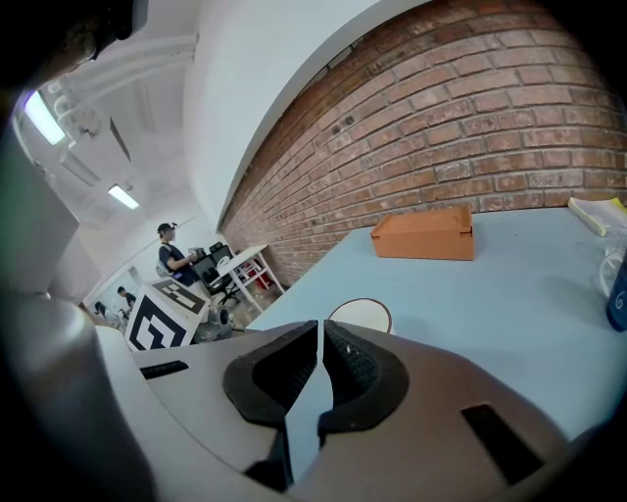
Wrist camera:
The depth of the box @ (423, 233) is 28 cm.
The camera is separated from point (300, 309) by 37 cm.
Along the camera's viewing axis, point (268, 326) is 35 cm out.
Depth-wise, of point (185, 232) and point (362, 357), the nearer is point (362, 357).
The actual distance between the box @ (423, 233) and point (201, 179) is close to 279 cm.
